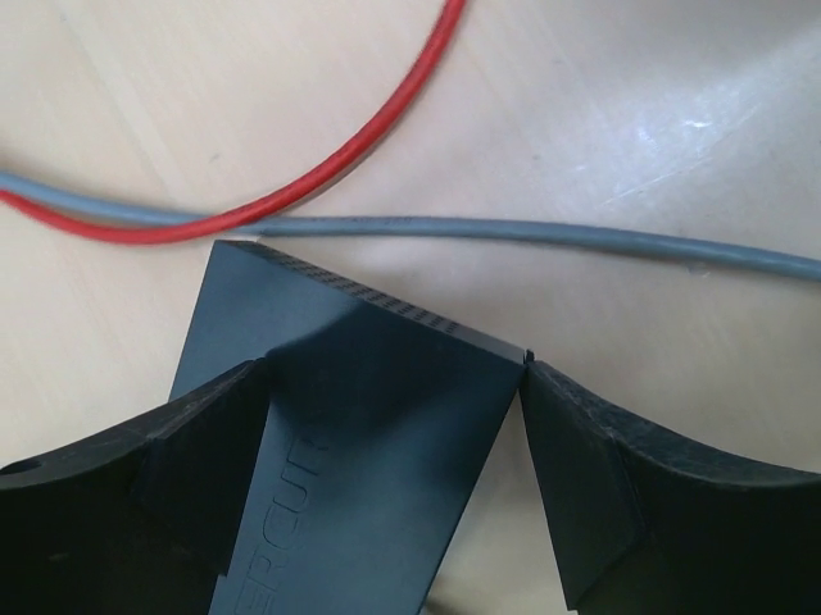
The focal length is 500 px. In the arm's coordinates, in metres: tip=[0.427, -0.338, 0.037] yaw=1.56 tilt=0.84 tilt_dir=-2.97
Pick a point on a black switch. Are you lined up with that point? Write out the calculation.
Black switch: pixel (359, 423)
Where the gripper would land, going straight down: (394, 369)
Error right in the picture ≈ -0.009 m
Error up in the picture ≈ -0.014 m
Picture right, in the arm's axes = (cos(yaw), sin(yaw)) = (cos(1.56), sin(1.56)) = (0.011, 1.000)
Picture up, in the arm's axes = (-sin(yaw), cos(yaw)) = (-1.000, 0.011)
Move = error right * picture right + error up * picture up = -0.009 * (0.011, 1.000) + (-0.014) * (-1.000, 0.011) = (0.014, -0.009) m
Goal = tip + move = (0.427, -0.338) + (0.014, -0.009) = (0.441, -0.347) m
Distance to move = sqrt(0.014^2 + (-0.009)^2) = 0.017 m
Lined up (within 0.02 m)? 0.017 < 0.02, so yes
